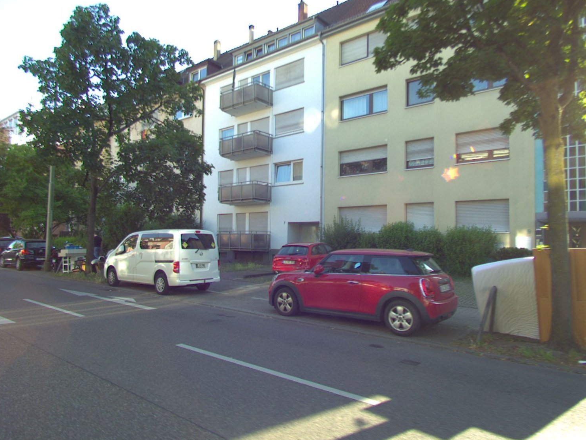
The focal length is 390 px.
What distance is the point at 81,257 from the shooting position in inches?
639

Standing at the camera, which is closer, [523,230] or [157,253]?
[157,253]

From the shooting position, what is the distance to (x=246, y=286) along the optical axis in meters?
13.2

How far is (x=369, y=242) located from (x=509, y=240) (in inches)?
209

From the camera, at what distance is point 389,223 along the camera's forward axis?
18.4 meters

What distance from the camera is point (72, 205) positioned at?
2657 cm

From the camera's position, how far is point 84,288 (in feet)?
39.2

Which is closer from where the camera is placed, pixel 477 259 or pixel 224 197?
pixel 477 259

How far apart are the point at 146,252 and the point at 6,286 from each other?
487 centimetres

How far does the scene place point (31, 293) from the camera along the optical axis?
33.9ft

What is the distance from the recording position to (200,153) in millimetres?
13439

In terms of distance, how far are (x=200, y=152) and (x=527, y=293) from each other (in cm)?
1021

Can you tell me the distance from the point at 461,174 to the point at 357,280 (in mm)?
11320

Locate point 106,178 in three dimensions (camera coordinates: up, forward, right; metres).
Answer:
(1.59, 15.06, -7.42)

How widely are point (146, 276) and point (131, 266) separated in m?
0.88

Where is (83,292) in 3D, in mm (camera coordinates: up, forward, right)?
(-2090, 11142, -6214)

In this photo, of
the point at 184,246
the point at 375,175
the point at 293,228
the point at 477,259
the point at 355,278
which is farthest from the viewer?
the point at 293,228

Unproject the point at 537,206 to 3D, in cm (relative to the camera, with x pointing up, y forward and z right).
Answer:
(48, 1522, 885)

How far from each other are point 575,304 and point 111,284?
38.7 feet

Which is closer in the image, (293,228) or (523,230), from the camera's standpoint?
(523,230)

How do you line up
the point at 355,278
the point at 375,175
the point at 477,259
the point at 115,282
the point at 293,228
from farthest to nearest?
the point at 293,228
the point at 375,175
the point at 477,259
the point at 115,282
the point at 355,278

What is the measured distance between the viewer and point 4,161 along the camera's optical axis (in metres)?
25.1

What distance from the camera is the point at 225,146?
23457 mm
